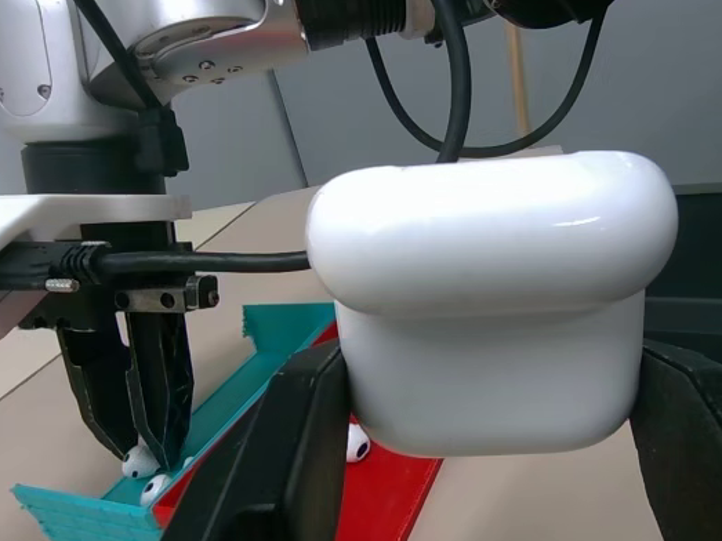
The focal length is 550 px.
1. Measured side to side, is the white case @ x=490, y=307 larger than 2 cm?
Yes
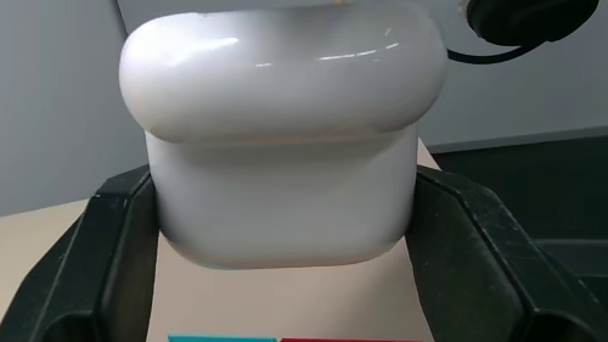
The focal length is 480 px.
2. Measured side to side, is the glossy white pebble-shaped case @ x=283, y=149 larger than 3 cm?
Yes
